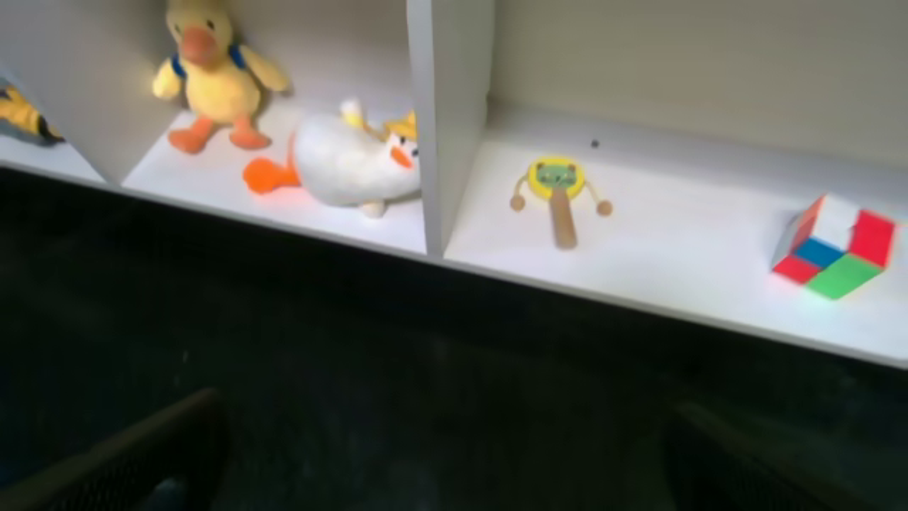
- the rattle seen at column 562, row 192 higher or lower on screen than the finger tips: higher
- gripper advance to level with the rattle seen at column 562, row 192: 0.318 meters
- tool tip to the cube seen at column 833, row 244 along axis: 0.226 meters
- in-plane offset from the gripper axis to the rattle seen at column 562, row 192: 0.092 meters to the right, 0.068 meters down
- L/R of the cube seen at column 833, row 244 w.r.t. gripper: right
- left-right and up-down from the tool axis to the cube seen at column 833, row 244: 0.267 meters to the right, 0.072 meters down
